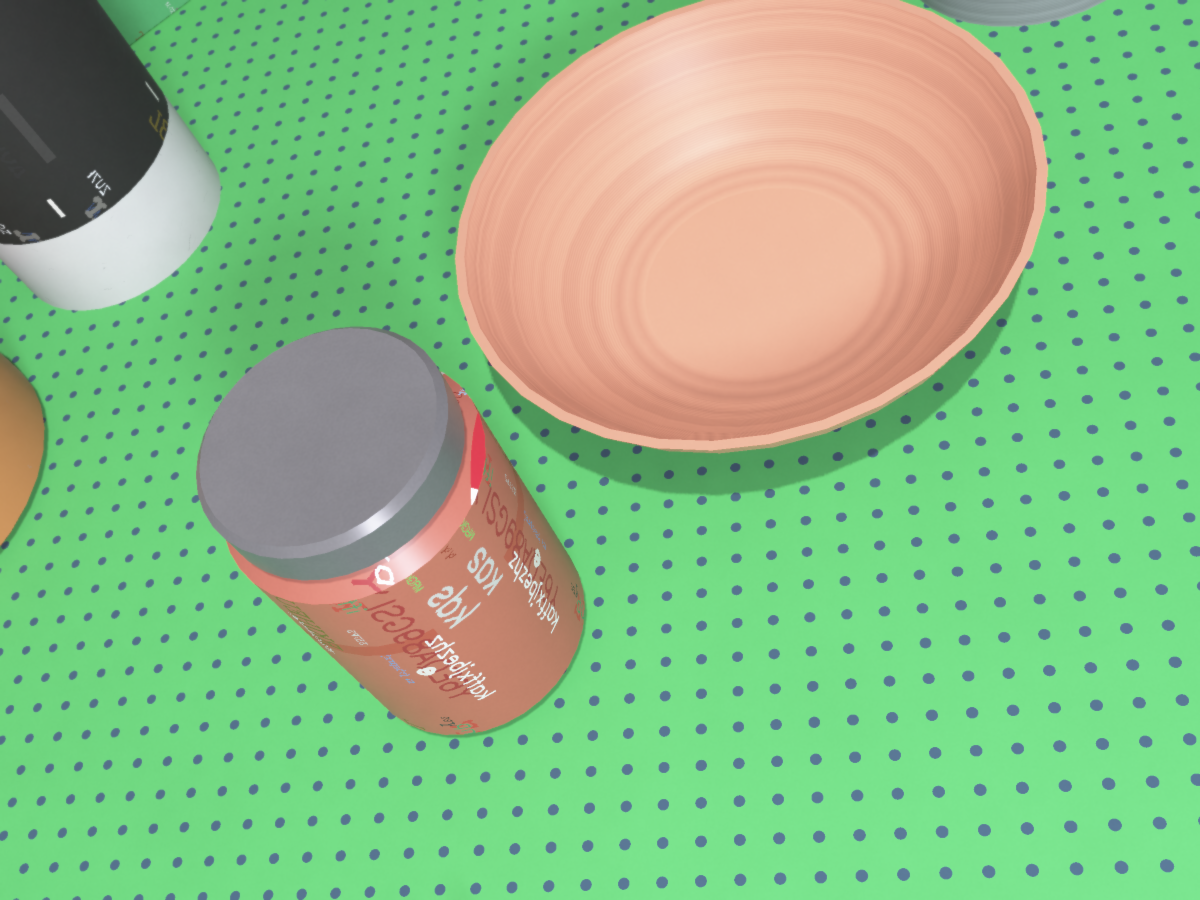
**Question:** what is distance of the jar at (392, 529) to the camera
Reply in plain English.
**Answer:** Somewhere near 31.6 centimetres.

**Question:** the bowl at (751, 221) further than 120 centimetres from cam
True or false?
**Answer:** false

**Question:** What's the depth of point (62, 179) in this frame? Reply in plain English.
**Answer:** Approximately 49.0 centimetres.

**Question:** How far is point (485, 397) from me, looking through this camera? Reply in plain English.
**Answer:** Its depth is about 46.7 centimetres.

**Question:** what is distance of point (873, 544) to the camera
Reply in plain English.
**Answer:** About 40.1 centimetres.

